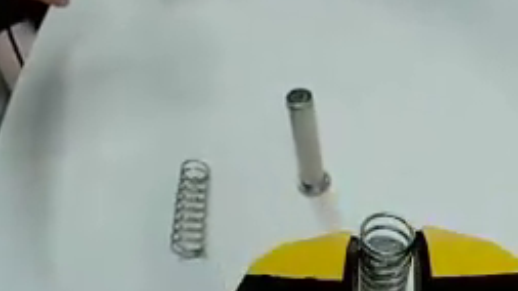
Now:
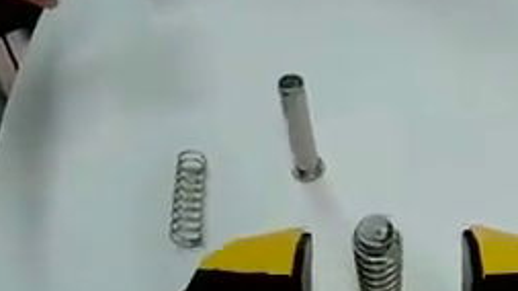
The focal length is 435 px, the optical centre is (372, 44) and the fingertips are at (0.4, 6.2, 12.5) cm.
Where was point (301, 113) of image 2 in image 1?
[309, 128]
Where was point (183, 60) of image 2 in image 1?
[191, 64]
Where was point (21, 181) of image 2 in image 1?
[23, 179]
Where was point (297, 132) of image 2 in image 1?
[304, 146]
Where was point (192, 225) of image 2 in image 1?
[193, 236]
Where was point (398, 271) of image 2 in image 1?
out of view
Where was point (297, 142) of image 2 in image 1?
[304, 157]
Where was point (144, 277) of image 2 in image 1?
[145, 286]
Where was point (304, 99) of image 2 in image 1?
[312, 114]
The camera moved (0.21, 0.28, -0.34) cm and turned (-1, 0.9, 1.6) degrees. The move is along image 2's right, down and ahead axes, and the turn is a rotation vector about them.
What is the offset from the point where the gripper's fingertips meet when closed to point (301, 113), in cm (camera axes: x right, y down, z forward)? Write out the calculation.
Match in image 1: (309, 128)
Lens distortion: small
Corrected for the turn = (309, 128) rotated by (1, -0.9, -1.6) degrees = (304, 122)
Parallax in y = 122 - 113 = 9 px, too small to triangulate
Estimated depth ≈ 19.1 cm
Right of the camera = (x - centre x) × depth / focal length = (301 - 372) × 19.1 / 435 = -3.1 cm
Down from the camera = (y - centre y) × depth / focal length = (113 - 44) × 19.1 / 435 = 3.0 cm
From the fingertips = (right, down, depth) - fingertips = (-3.1, 3.0, 19.1) - (0.4, 6.2, 12.5) = (-3.5, -3.2, 6.6) cm
Would the fingertips close on that exact spot? no
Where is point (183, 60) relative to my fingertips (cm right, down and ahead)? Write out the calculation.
Match in image 1: (191, 64)
Lens distortion: too large to triangulate
Estimated depth ≈ 30.7 cm
Right of the camera ≈ -14.3 cm
Down from the camera ≈ 1.2 cm
From the fingertips = (right, down, depth) - fingertips = (-14.3, 1.2, 30.7) - (0.4, 6.2, 12.5) = (-14.7, -5.0, 18.2) cm
Would the fingertips close on that exact spot? no
